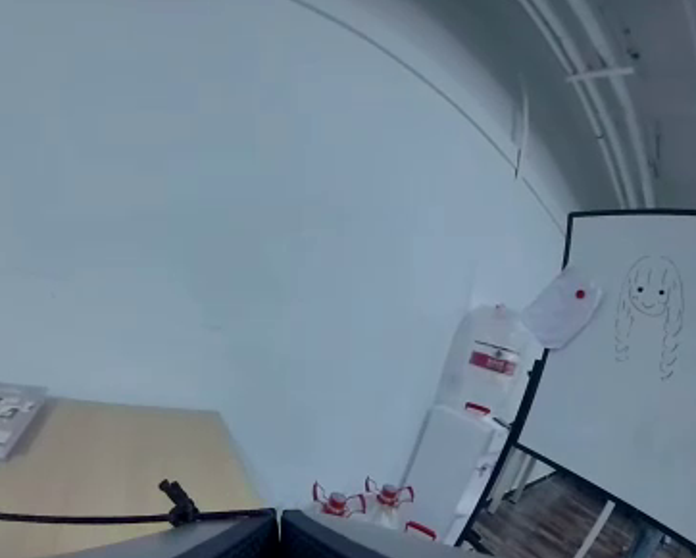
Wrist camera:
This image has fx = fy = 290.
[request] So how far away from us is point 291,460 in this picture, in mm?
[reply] Estimated at 777 mm.
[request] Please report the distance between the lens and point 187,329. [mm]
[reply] I'd estimate 619 mm.
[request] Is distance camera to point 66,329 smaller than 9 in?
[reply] No
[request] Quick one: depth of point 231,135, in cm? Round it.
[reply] Its depth is about 68 cm.
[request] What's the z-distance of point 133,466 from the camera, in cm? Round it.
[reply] 30 cm.
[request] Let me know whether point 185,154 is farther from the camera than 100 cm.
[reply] No
